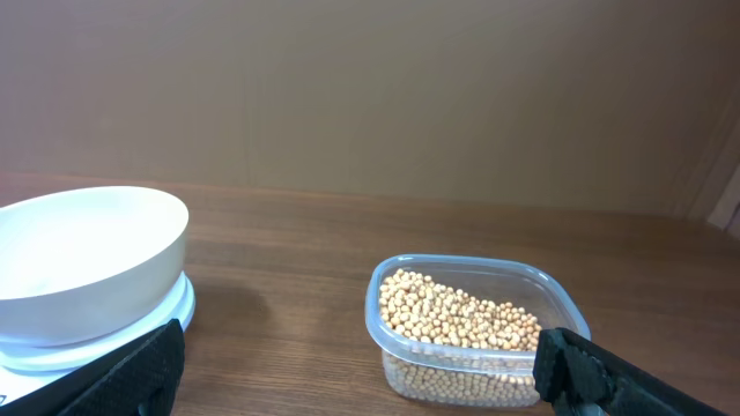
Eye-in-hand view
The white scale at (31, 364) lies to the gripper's left.
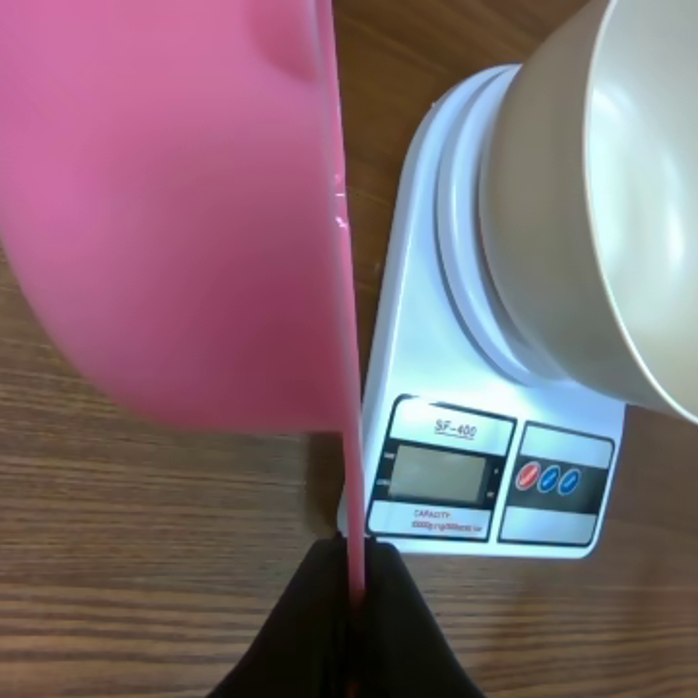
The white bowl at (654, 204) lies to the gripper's right.
